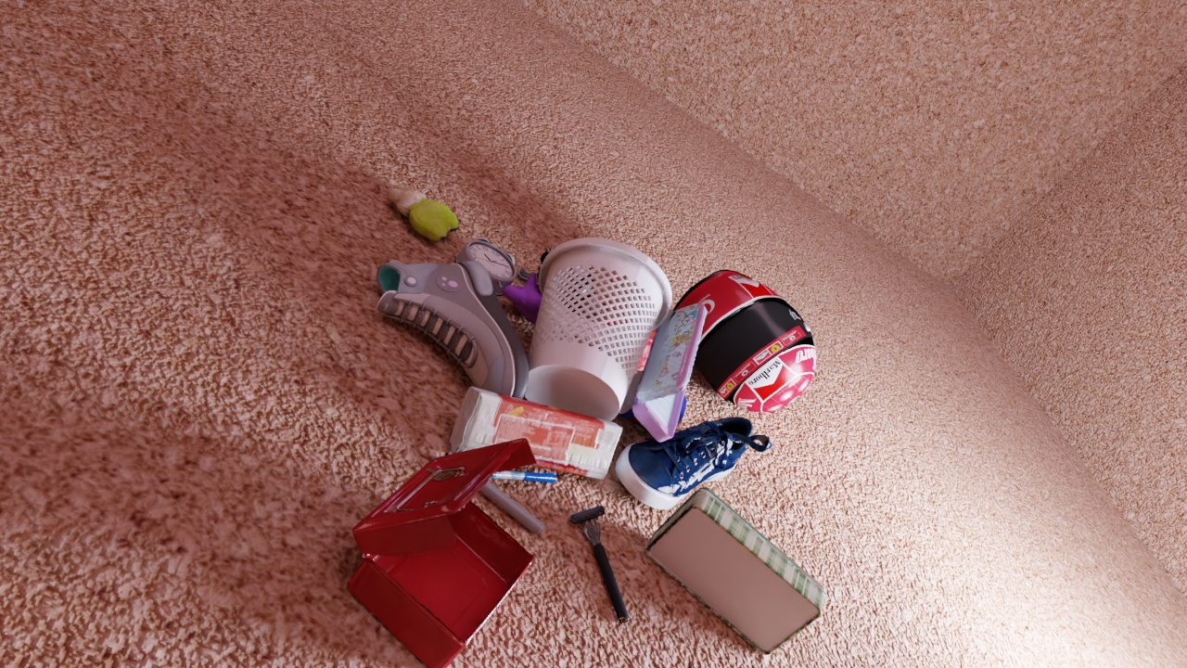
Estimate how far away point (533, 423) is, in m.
1.03
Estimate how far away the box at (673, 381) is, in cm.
120.5
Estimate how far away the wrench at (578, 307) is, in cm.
134.7
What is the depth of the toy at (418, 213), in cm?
132.4
